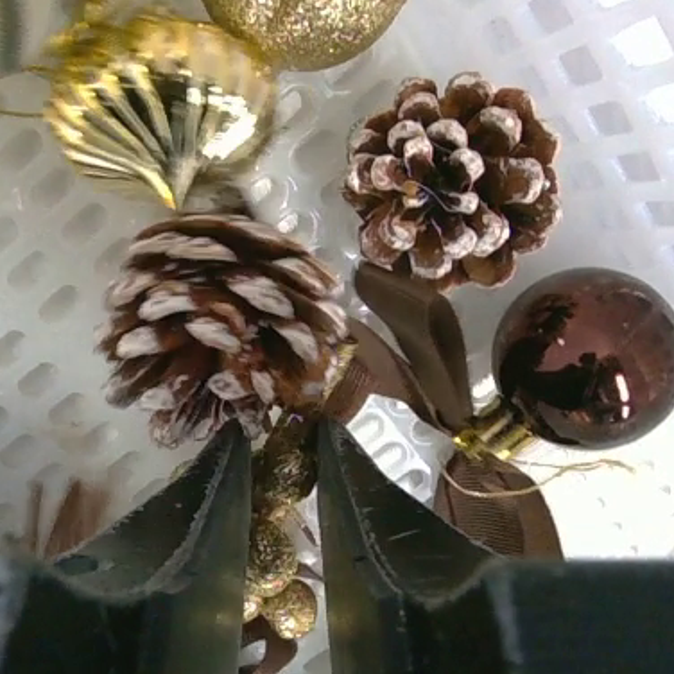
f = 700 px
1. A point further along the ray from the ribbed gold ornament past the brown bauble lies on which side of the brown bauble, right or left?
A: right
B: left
A
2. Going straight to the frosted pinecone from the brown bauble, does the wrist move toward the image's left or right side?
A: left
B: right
A
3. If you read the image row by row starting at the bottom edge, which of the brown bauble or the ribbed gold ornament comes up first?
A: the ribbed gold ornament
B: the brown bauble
B
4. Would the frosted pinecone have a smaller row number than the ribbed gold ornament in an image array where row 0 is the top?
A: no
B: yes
A
